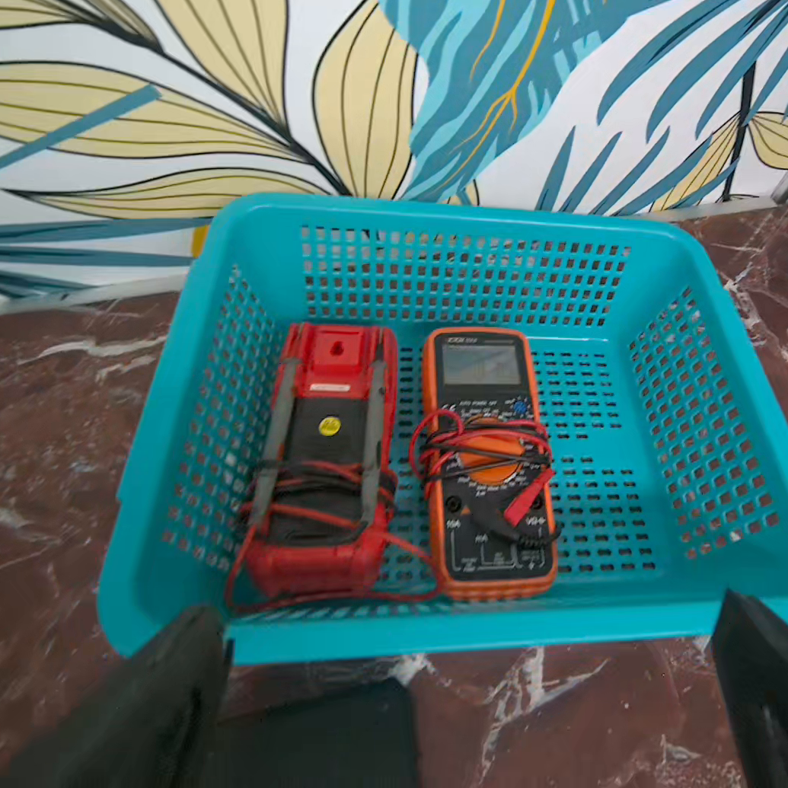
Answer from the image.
**Question:** If the orange-edged black multimeter at (489, 460) is handed over to where the red-cased multimeter at (327, 460) sits, which way does it travel in the image, right or left?
**Answer:** left

**Question:** Mirror the photo across its vertical centre line. From the red-cased multimeter at (327, 460), which way is the orange-edged black multimeter at (489, 460) now, right or left?
**Answer:** left

